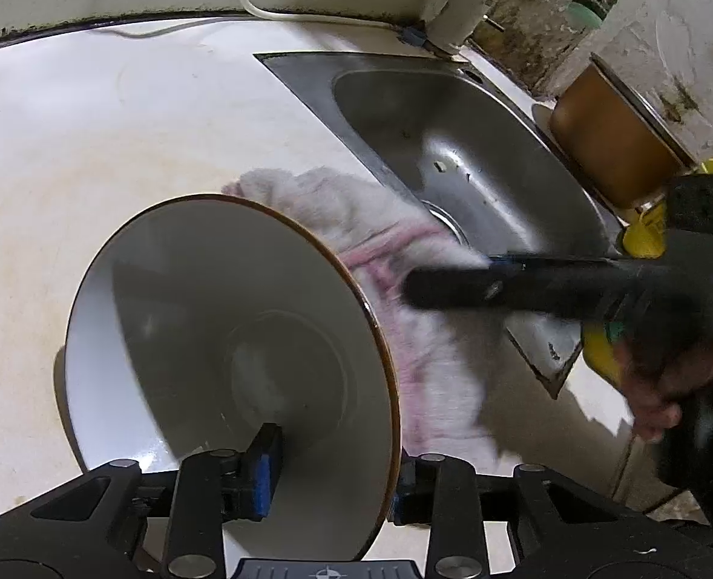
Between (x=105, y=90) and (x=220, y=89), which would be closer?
(x=105, y=90)

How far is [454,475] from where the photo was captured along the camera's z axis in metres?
0.089

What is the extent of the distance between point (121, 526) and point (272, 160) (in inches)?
9.78

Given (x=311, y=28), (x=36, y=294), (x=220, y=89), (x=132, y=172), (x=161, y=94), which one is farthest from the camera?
(x=311, y=28)

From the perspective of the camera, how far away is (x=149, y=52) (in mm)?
287

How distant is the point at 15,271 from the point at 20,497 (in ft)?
0.326

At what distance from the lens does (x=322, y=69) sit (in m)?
0.387

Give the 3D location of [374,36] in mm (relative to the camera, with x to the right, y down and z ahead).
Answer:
(27, -319, 507)

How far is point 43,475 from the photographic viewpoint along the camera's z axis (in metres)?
0.126

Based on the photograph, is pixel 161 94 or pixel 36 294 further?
pixel 161 94

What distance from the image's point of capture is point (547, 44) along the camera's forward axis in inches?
25.23

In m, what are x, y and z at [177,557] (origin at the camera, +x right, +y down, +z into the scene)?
(-0.028, 0.042, 0.058)

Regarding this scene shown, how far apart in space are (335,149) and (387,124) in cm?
27.7

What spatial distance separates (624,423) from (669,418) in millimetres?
172

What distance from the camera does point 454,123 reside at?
0.631 metres

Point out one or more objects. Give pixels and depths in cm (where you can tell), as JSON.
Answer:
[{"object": "yellow bottle", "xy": [646, 234], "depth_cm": 50.8}, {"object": "copper pot", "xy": [611, 141], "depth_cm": 55.8}, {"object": "cloth", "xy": [319, 202]}, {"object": "steel sink", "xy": [483, 148], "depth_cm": 64.8}, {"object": "white bowl", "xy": [223, 330]}]

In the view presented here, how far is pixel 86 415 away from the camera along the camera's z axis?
131 millimetres

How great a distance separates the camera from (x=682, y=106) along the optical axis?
66.7cm
